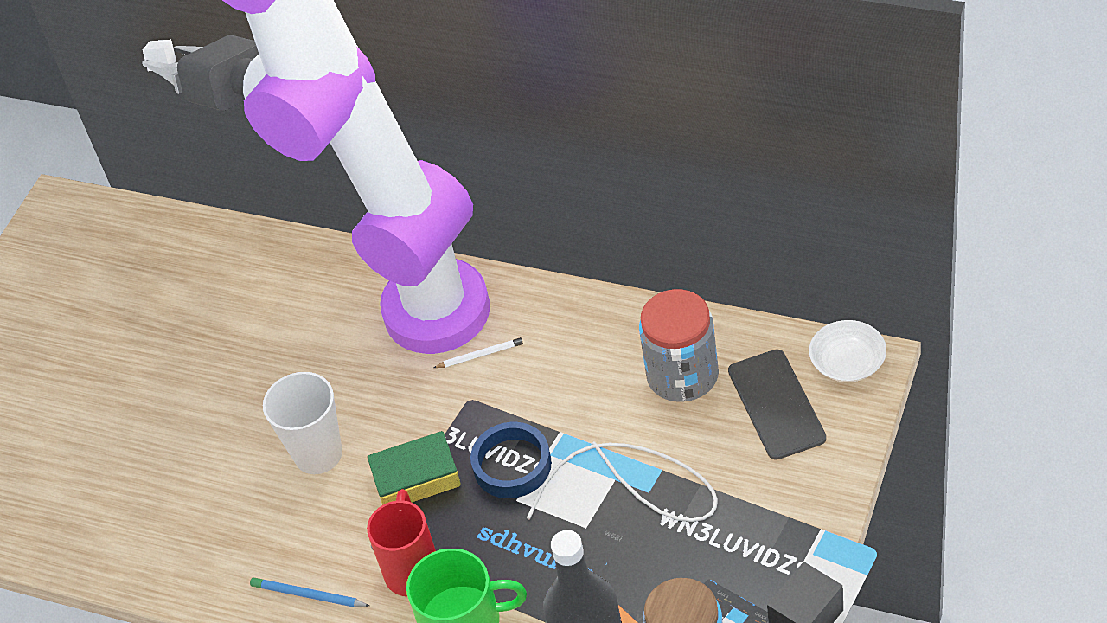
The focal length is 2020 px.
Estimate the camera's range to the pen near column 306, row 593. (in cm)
232 cm
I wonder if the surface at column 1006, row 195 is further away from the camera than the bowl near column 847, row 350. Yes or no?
yes
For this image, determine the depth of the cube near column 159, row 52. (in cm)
244 cm
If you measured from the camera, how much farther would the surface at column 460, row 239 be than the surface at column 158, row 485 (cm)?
37 cm
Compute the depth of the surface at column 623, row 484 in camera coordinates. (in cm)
236 cm
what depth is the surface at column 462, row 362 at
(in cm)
251 cm
